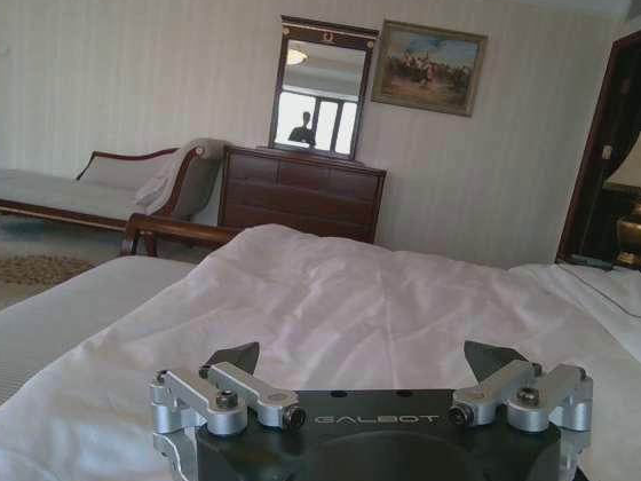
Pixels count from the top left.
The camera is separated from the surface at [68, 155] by 373 centimeters.
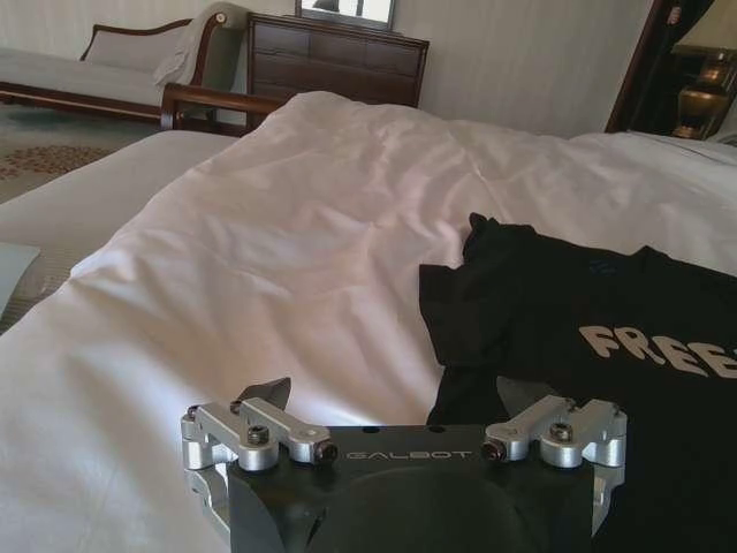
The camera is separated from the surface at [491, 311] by 41 centimeters.
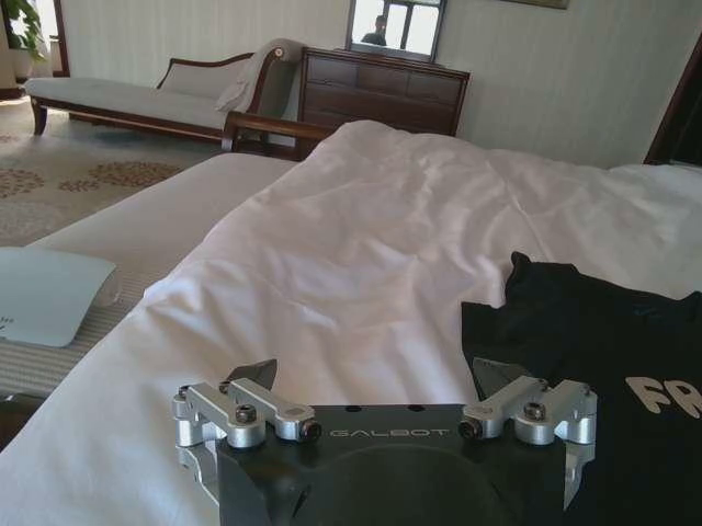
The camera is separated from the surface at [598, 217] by 90 centimeters.
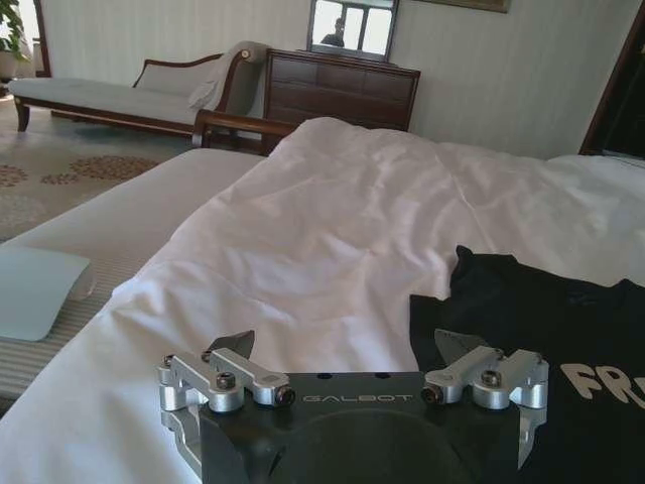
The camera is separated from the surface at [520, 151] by 346 centimeters.
